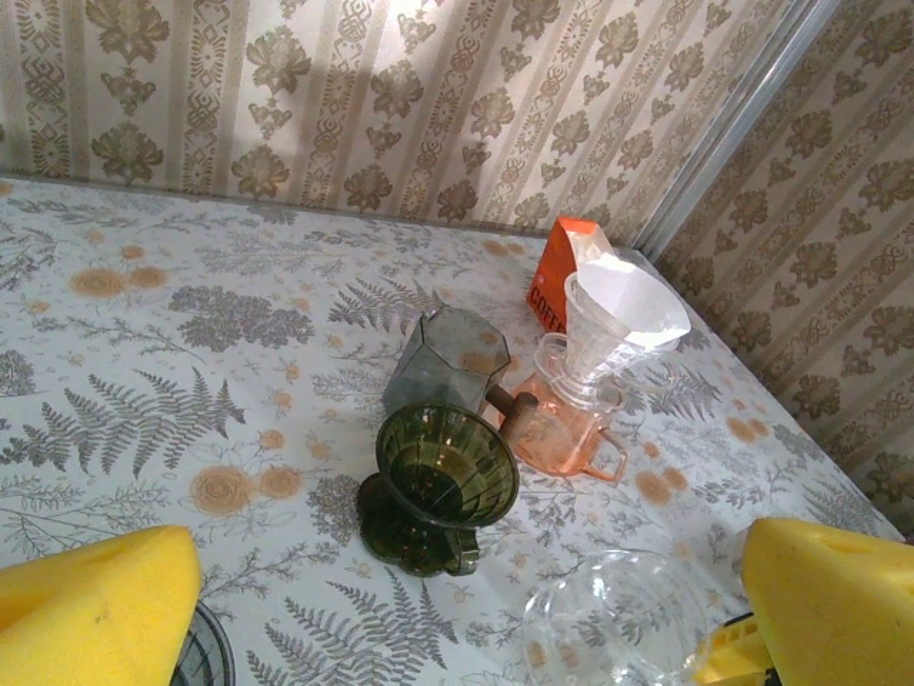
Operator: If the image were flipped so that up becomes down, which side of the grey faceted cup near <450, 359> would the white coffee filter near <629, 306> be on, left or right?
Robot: Right
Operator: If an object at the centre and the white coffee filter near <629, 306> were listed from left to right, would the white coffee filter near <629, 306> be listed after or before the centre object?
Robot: After
